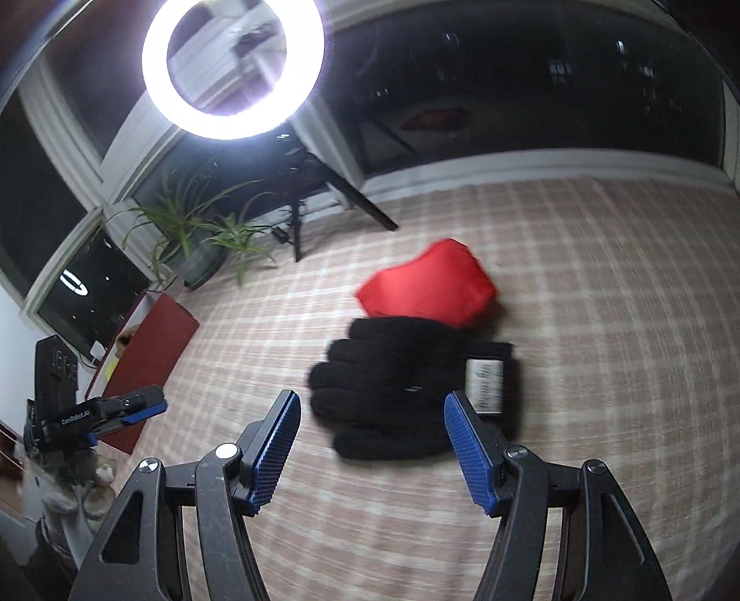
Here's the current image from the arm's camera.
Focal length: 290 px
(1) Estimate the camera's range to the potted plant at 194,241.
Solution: 20.7 in
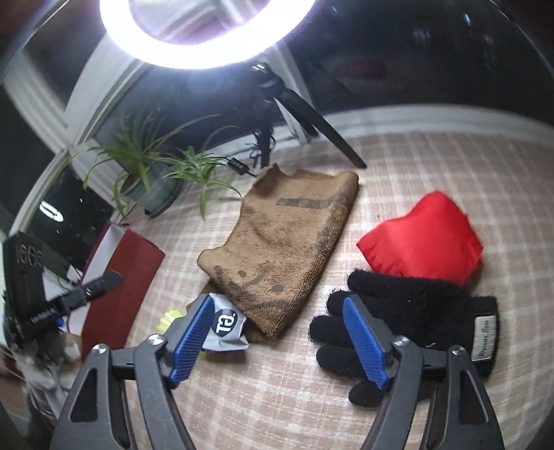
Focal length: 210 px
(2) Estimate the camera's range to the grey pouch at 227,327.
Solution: 9.1 in
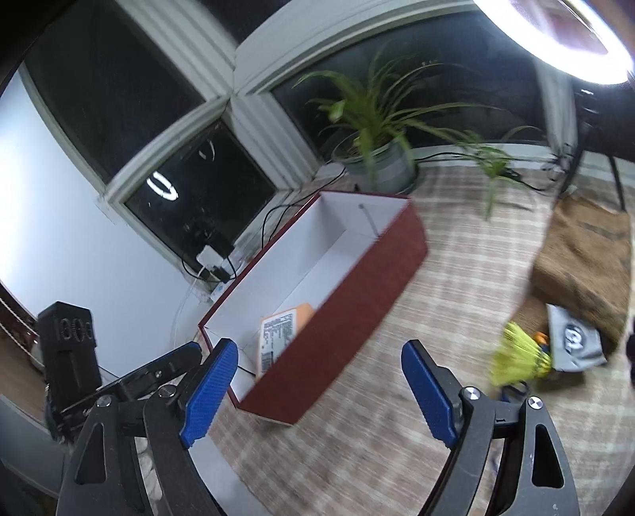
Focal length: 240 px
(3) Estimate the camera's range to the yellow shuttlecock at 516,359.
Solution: 5.9 in
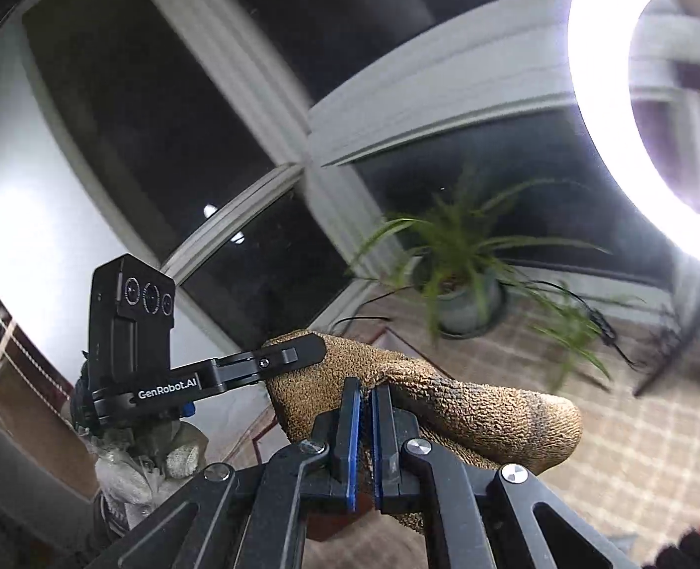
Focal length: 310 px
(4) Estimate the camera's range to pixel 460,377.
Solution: 17.5 in
